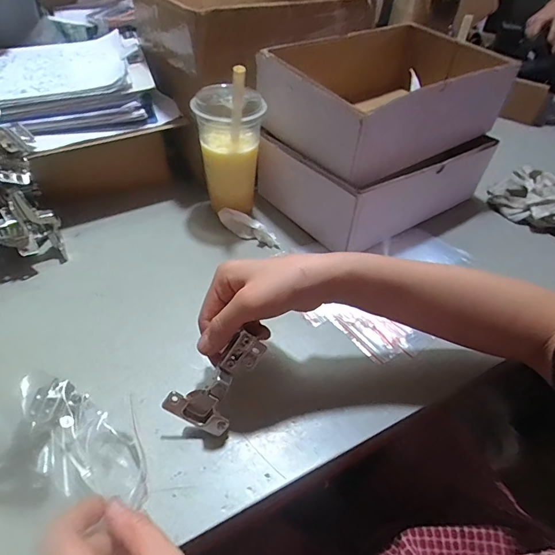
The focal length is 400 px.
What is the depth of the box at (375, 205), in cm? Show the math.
Edge pixels: (258, 159), (488, 165)
Physical size ≈ 35.5 cm
Size in pixels = √((488 − 258)² + (165 − 159)²) = 230 px
Depth = focal length × physical size / size in pixels = 400 × 35.5 / 230 = 61.7 cm
